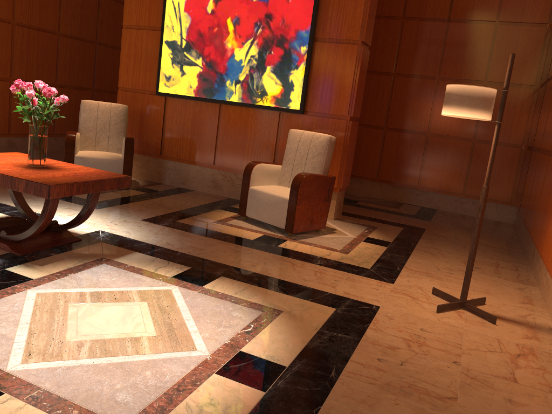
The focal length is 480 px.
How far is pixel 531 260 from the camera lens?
4.55 metres

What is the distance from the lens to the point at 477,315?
10.1ft

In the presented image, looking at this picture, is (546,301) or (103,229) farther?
(103,229)

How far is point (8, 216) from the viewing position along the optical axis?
393 cm

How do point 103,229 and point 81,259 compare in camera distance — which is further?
point 103,229

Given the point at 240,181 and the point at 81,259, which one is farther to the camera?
the point at 240,181

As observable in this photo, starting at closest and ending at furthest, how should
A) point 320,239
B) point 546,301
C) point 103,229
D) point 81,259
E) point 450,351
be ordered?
point 450,351
point 81,259
point 546,301
point 103,229
point 320,239

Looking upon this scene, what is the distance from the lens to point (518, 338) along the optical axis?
2.82 m

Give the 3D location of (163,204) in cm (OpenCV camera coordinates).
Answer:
(-120, 18, 508)

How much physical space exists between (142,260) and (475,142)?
17.0 ft

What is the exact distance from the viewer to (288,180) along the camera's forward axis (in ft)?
16.1

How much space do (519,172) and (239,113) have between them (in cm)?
393

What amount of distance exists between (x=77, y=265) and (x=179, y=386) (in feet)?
4.85

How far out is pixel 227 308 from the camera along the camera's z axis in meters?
2.71

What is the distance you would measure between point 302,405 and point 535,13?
6.33 m

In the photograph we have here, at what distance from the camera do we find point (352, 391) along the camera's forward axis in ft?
6.71

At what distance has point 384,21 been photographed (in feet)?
23.1

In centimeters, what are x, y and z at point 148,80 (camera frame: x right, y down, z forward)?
(-164, -138, 615)

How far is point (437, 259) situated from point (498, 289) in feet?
2.30

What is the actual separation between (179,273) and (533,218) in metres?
3.37

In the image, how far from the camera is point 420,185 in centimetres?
710

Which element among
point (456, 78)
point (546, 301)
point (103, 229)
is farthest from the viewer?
point (456, 78)

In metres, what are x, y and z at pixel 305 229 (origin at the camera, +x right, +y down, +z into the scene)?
(0.28, 0.40, 4.53)
